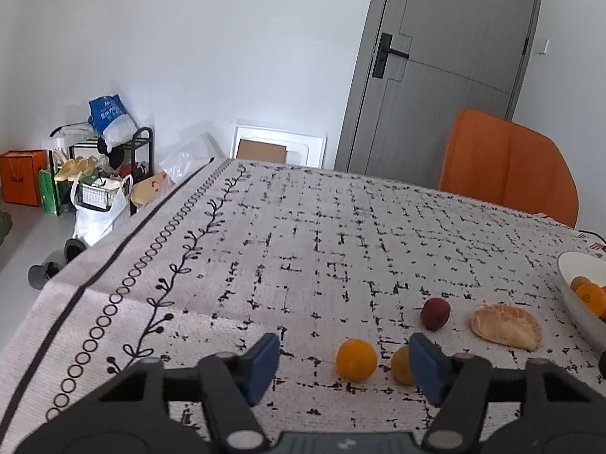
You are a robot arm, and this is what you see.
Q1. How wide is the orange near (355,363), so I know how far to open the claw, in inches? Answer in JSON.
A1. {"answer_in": 1.0}

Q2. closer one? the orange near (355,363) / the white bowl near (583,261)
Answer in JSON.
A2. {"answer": "orange"}

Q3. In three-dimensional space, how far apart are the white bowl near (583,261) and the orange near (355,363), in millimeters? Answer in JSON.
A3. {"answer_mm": 345}

